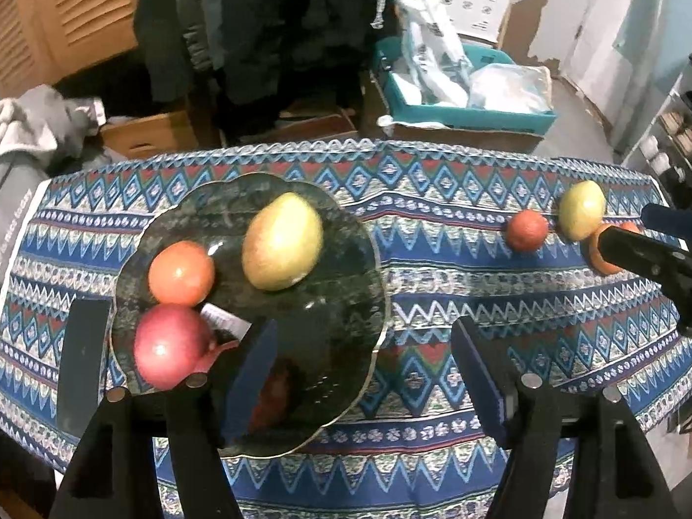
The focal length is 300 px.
By the rule that equal-sized things look smaller with distance, which of two equal-sized objects at these positions would seem largest, the small red-orange fruit located at (527, 229) or the red apple?
The red apple

Which side of the small red-orange fruit located at (527, 229) would I tap, right or left as seen in the image, to move it closer to the red apple?
Right

If something moved straight from the lens to each object at the same pace, which trip, to the small red-orange fruit located at (527, 229) or the red apple, would be slower?
The small red-orange fruit

Reading the photo as a north-up map, which of the small red-orange fruit located at (527, 229) or the red apple would you reach first when walking in from its northern edge?
The small red-orange fruit

If you rotated this photo by 180 degrees, would the small red-orange fruit located at (527, 229) be the higher of the two, compared with the red apple?
No

Does nudging the small red-orange fruit located at (527, 229) toward the right edge of the picture mean closing in on the yellow-green mango sideways?
No

